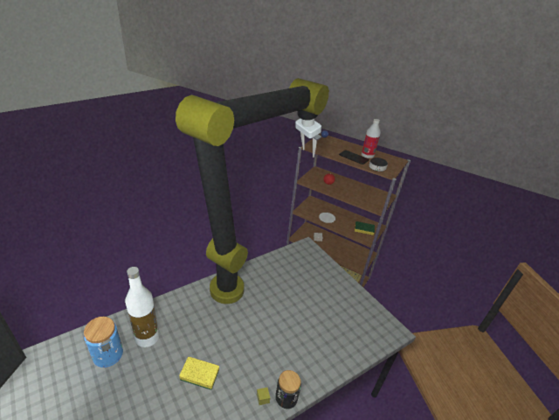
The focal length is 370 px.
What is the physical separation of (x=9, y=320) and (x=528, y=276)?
2.533m

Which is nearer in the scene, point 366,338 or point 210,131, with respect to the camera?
point 210,131

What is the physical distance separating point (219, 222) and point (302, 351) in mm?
486

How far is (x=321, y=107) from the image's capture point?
123.2 centimetres

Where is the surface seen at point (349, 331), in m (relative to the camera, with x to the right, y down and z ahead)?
(0.229, 0.401, 1.251)

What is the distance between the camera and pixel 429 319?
2.291 m

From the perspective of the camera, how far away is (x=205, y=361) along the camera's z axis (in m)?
1.079

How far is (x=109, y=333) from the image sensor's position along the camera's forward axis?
0.994 meters

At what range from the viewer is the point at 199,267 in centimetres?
244.3

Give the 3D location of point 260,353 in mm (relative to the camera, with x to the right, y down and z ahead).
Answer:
(-61, 445, 1149)

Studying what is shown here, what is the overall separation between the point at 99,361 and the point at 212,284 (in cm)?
43.2

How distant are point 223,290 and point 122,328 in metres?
0.351

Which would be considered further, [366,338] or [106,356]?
[366,338]

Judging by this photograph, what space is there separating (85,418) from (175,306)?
41.4 cm

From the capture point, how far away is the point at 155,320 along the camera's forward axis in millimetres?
1092

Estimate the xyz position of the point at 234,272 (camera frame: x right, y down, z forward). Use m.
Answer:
(-0.151, 0.206, 1.207)

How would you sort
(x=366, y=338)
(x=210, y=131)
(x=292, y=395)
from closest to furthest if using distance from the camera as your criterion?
(x=210, y=131) → (x=292, y=395) → (x=366, y=338)

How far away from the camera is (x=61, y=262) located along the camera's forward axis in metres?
2.355

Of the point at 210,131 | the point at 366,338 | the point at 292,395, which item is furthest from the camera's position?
the point at 366,338

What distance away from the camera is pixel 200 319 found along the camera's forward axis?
4.007ft

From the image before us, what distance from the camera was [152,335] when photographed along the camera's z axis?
1.104m

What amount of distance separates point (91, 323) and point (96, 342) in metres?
0.065
